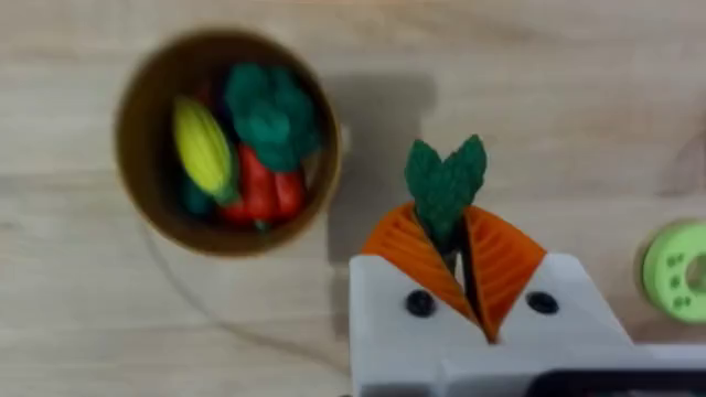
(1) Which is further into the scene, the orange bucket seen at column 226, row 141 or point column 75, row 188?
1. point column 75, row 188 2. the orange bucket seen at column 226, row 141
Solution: 1. point column 75, row 188
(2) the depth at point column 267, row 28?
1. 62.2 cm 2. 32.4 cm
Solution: 2. 32.4 cm
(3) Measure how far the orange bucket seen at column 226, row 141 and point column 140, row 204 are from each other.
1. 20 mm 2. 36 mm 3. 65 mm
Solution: 3. 65 mm
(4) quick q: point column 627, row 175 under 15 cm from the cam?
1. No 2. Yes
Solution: 1. No
